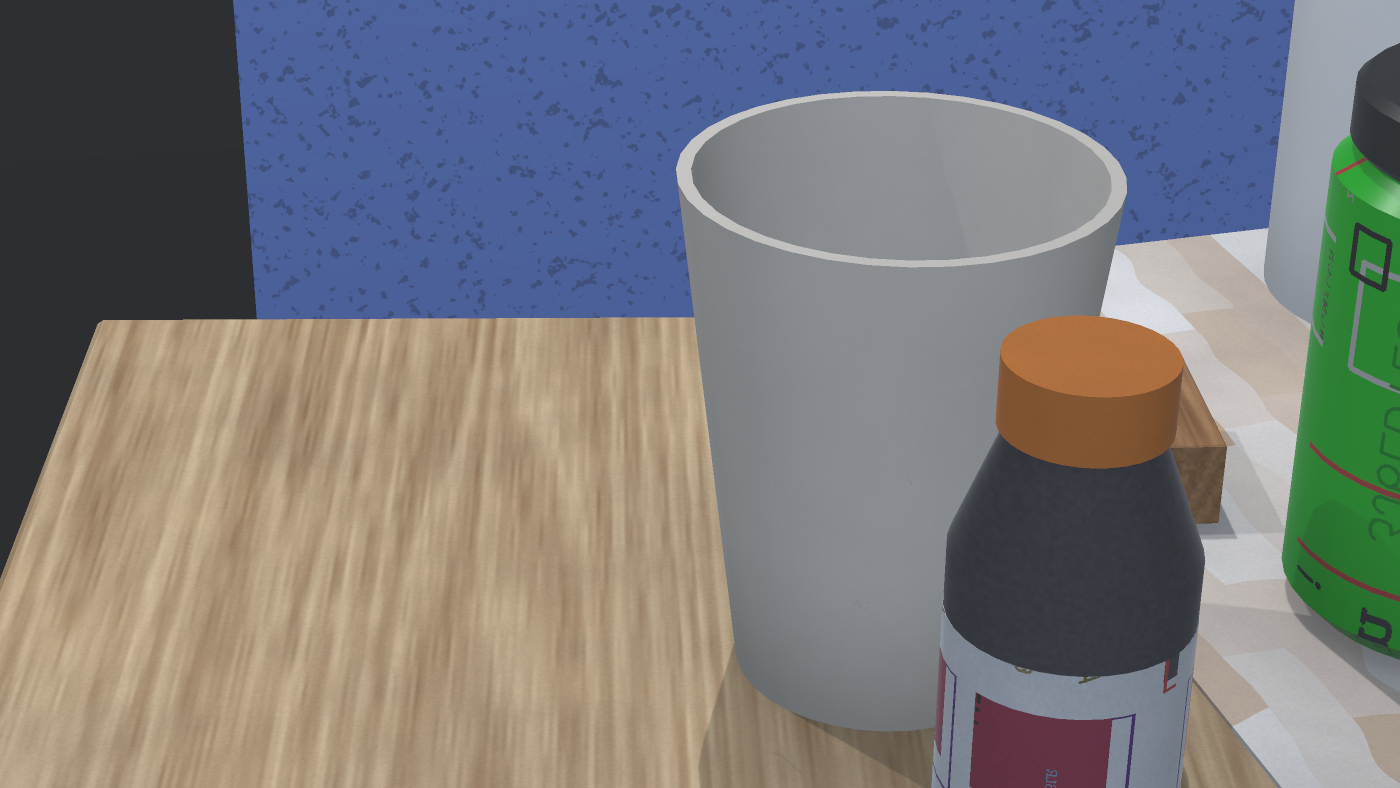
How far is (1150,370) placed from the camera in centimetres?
44.0

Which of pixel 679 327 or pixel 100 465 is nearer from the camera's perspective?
pixel 100 465

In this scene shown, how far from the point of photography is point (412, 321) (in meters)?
0.727

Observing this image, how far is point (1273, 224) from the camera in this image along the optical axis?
741 mm

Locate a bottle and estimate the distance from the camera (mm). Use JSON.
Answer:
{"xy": [1072, 572], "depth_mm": 442}

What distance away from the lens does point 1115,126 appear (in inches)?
43.10

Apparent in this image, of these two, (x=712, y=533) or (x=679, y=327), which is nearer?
(x=712, y=533)

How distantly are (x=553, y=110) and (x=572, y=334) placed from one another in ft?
1.239

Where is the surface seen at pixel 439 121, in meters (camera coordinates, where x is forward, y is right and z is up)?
(1.085, -0.105, 0.110)

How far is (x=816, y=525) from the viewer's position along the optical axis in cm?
53.3

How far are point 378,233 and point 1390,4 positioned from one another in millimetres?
528

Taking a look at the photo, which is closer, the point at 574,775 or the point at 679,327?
the point at 574,775

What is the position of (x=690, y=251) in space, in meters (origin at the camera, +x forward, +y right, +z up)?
(0.530, -0.002, 0.028)

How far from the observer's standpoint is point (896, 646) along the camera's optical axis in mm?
545

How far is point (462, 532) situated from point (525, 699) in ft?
0.234

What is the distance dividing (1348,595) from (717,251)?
165mm

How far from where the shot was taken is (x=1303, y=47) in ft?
2.327

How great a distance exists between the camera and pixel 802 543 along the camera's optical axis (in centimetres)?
53.7
